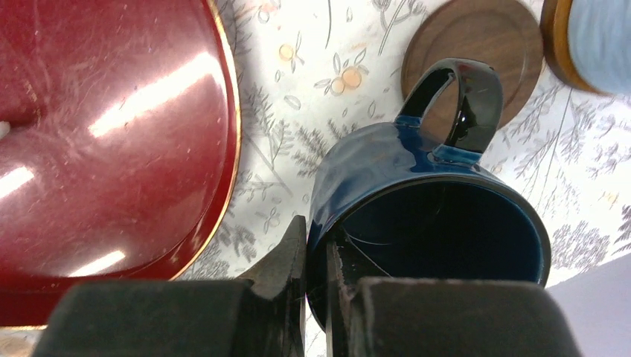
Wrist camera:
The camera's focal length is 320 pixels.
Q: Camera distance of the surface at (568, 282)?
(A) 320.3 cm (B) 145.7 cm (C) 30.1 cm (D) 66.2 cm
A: (C)
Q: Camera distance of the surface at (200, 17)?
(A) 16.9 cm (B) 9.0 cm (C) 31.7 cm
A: (A)
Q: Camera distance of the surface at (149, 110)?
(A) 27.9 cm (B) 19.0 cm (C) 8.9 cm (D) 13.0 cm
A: (B)
